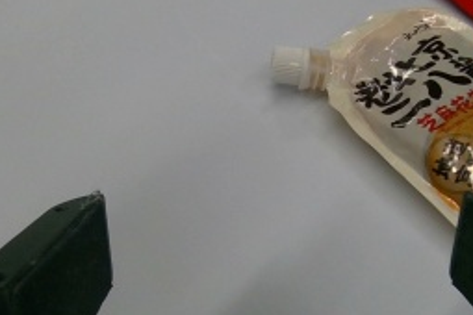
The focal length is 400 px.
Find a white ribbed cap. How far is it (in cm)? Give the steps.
Pixel: (290, 56)
Edge pixels: (290, 47), (290, 84)
Span in the image = 84 - 47 = 37 px
Actual span ≈ 1.7 cm
Distance = focal length * actual span / span in the image = 400 * 1.7 / 37 = 18.4 cm
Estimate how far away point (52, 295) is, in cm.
7.2
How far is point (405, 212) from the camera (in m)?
0.159
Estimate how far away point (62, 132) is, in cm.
20.8
